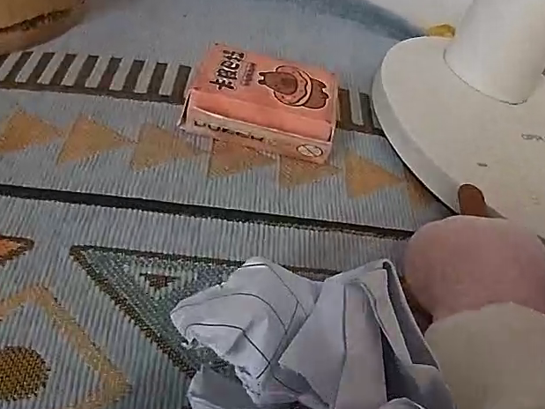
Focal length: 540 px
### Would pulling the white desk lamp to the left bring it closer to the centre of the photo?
Yes.

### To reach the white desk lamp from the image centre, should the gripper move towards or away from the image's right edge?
Towards.

